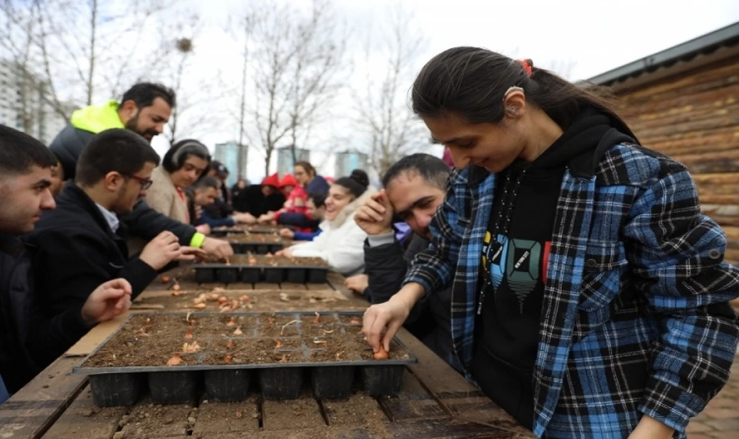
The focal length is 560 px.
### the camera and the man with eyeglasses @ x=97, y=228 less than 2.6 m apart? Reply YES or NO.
YES.

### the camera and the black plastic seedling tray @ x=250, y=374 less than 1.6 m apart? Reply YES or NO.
YES.

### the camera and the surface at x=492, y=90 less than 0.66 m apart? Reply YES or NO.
NO.

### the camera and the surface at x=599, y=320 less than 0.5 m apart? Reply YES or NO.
NO.

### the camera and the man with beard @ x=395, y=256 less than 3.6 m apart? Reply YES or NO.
YES.

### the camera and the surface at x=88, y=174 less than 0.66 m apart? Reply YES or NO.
NO.

